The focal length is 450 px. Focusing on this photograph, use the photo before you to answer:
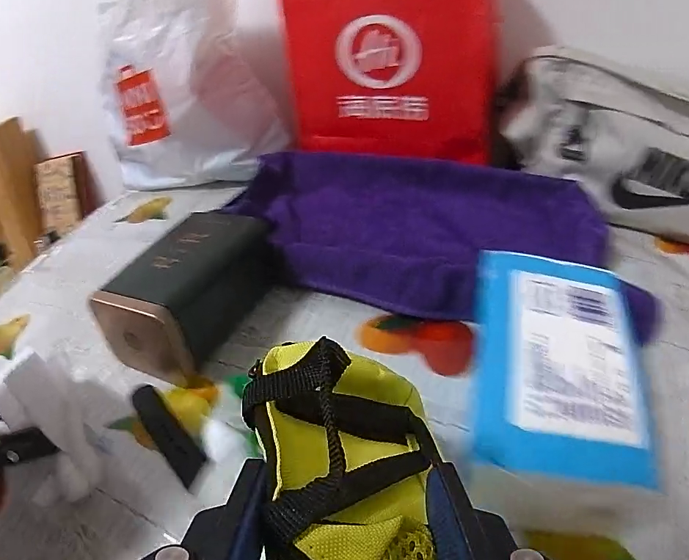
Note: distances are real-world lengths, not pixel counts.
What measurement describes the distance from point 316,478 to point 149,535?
143 millimetres

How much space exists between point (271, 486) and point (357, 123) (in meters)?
0.46

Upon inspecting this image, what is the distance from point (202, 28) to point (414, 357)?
41.0cm

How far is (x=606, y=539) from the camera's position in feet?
0.55

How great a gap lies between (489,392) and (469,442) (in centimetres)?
2.7

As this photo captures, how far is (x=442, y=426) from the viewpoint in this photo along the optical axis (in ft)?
0.79

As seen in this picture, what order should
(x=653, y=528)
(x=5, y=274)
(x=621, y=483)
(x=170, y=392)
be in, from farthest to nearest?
(x=5, y=274) > (x=170, y=392) > (x=653, y=528) > (x=621, y=483)

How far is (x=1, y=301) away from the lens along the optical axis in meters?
0.40

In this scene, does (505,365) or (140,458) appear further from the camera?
(140,458)

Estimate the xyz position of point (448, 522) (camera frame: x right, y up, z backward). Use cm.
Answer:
(2.3, -5.3, -8.7)

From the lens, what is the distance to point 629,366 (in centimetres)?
18.9

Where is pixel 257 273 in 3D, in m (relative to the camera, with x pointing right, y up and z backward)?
(-0.064, 0.006, -0.331)

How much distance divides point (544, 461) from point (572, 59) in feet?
1.35

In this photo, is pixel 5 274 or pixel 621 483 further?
pixel 5 274

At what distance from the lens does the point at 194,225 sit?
333 millimetres

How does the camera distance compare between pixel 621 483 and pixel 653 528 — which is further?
pixel 653 528

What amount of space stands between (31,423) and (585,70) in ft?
1.77

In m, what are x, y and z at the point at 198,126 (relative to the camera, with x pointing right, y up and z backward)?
(-0.167, 0.183, -0.486)

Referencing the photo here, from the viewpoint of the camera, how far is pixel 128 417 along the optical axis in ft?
0.85

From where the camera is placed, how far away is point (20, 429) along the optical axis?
18.5cm

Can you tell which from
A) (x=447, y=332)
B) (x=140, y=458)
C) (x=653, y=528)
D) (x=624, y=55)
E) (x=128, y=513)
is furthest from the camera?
(x=624, y=55)

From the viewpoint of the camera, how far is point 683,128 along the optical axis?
0.35m

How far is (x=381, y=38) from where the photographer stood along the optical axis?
430mm
